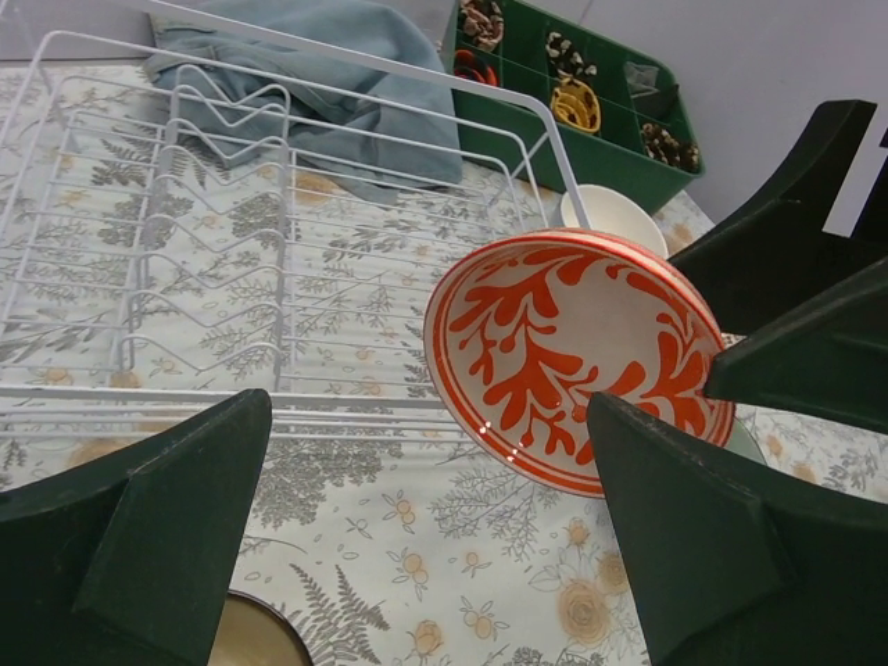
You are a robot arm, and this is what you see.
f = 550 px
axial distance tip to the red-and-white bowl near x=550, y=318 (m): 0.068
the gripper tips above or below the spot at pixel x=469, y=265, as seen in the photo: below
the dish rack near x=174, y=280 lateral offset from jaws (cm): left by 19.2
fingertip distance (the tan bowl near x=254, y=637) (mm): 197
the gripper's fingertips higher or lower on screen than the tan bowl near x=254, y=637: higher
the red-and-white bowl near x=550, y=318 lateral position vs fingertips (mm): right by 49
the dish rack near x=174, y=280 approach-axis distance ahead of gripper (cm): 20.6
